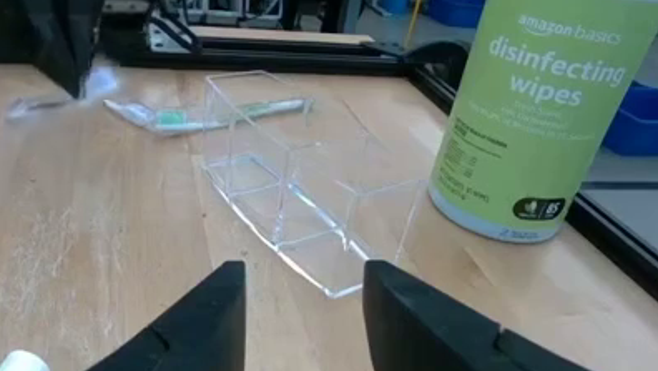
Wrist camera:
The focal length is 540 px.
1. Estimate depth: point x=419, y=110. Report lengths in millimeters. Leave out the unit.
642
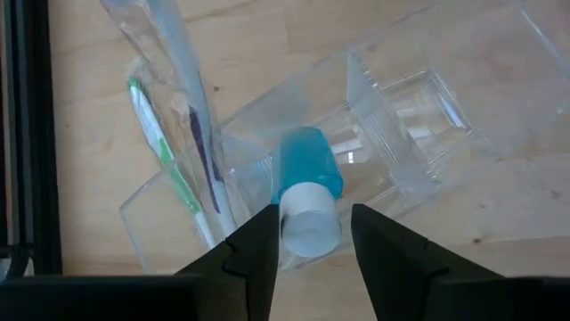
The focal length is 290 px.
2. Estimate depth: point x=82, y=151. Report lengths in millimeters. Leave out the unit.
246
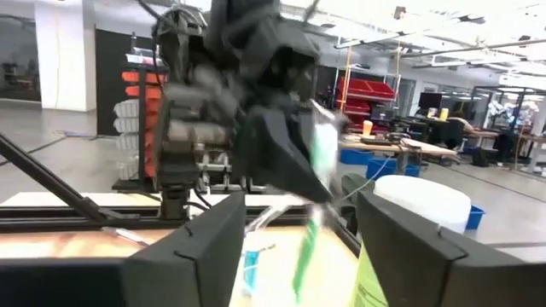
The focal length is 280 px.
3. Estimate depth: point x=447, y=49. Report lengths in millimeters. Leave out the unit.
5208
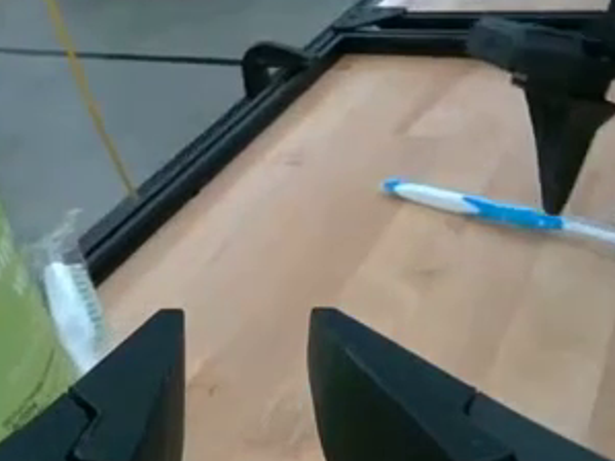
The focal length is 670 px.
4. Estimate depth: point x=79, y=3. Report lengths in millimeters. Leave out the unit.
4288
